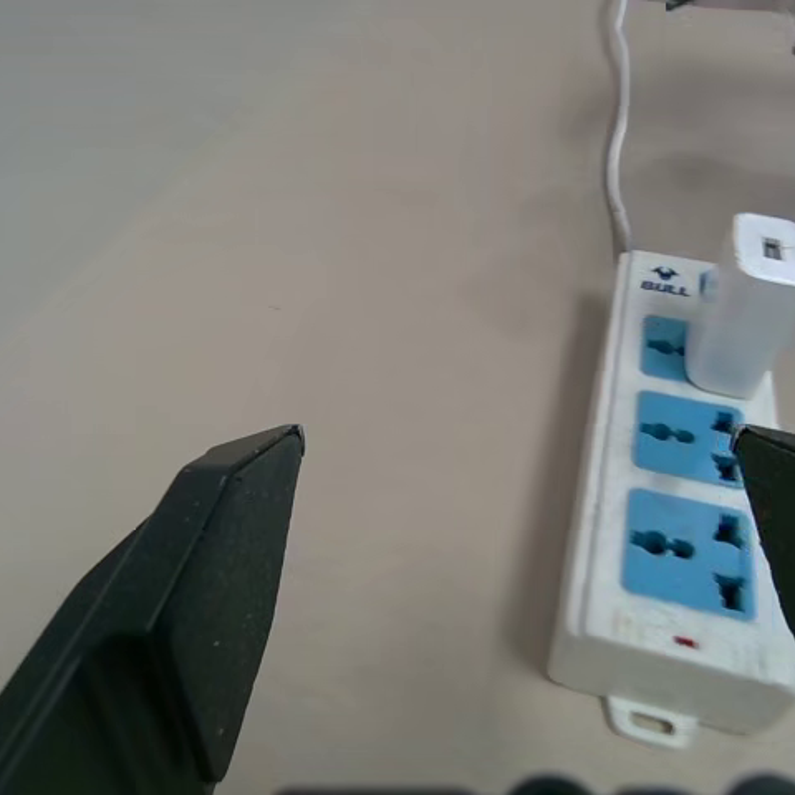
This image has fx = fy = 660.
In this picture, how far from the camera is the white charger seen at (761, 282) in cm? Digits only. Answer: 18.4
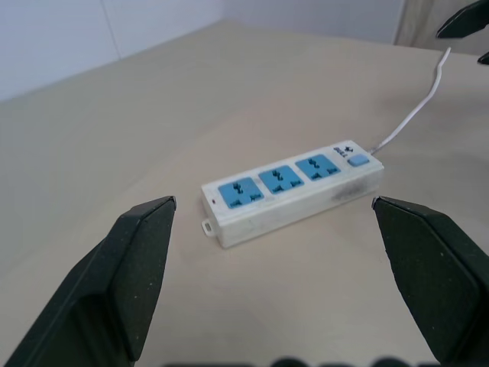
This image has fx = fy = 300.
In this picture, how far from the camera is the blue end switch seen at (240, 193) in cm? Digits only. Answer: 27.3
